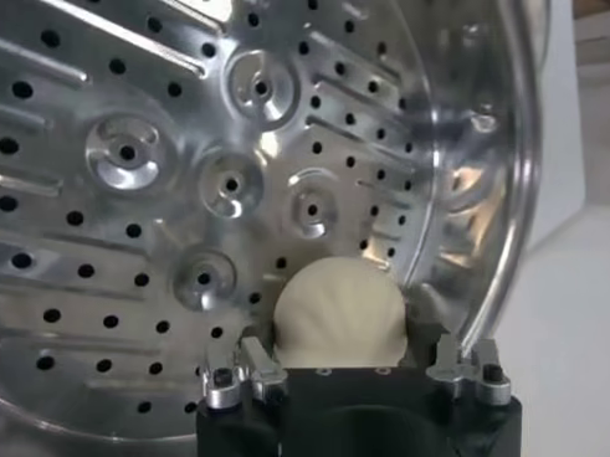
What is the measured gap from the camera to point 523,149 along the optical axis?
0.707 feet

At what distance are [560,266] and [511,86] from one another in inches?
17.72

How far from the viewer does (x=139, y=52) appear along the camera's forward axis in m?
0.206

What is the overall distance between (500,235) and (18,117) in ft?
0.830

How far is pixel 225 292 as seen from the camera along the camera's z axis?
239 mm

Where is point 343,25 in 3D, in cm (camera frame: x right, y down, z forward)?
(2.1, -11.0, 22.2)

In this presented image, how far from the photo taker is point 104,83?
203mm

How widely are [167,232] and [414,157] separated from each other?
153mm

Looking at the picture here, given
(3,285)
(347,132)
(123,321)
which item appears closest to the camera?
(3,285)

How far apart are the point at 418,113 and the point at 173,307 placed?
0.184 metres

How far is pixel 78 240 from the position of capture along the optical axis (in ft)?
0.679

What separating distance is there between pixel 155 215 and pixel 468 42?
187mm

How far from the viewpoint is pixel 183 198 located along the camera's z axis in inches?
8.92

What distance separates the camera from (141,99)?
0.690 ft

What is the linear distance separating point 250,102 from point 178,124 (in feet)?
0.137

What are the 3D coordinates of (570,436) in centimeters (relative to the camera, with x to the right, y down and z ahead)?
(25.3, 19.7, 36.9)

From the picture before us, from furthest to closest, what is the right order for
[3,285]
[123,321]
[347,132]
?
1. [347,132]
2. [123,321]
3. [3,285]

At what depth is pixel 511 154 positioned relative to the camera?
221 mm

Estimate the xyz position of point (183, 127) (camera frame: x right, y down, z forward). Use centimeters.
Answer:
(-6.4, -5.4, 22.1)

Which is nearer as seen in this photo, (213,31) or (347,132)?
(213,31)

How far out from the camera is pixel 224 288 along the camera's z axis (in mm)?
238

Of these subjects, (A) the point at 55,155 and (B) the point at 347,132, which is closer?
(A) the point at 55,155

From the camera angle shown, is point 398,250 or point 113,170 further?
point 398,250
